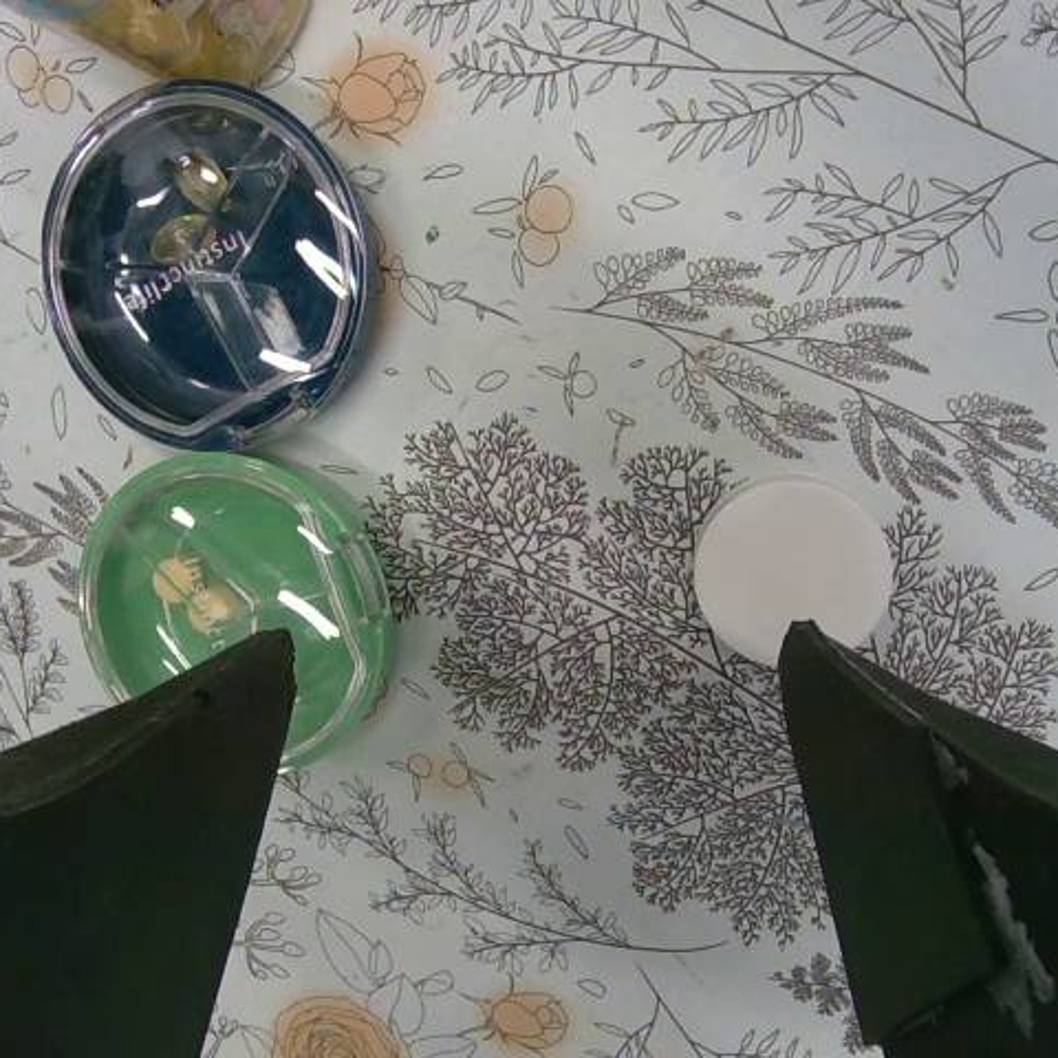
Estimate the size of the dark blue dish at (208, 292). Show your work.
Actual span ≈ 7.4 cm
Edges: (204, 82), (204, 448)
Apparent span = 448 - 82 = 366 px
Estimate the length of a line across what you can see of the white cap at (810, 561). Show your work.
Actual span ≈ 3.7 cm
Edges: (698, 590), (884, 543)
Apparent span = √((884 - 698)² + (590 - 543)²) = 192 px
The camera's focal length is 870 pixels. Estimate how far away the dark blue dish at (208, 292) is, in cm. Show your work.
Distance from the camera = focal length · actual span / apparent span = 870 · 7.4 / 366 = 17.6 cm
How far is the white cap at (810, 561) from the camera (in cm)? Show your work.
Distance from the camera = focal length · actual span / apparent span = 870 · 3.7 / 192 = 16.8 cm
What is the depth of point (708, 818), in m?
0.20
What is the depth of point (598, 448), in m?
0.19
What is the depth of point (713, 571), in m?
0.18
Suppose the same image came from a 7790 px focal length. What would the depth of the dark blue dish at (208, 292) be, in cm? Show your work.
Distance from the camera = focal length · actual span / apparent span = 7790 · 7.4 / 366 = 157.5 cm
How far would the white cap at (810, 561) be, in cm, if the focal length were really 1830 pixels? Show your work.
Distance from the camera = focal length · actual span / apparent span = 1830 · 3.7 / 192 = 35.3 cm
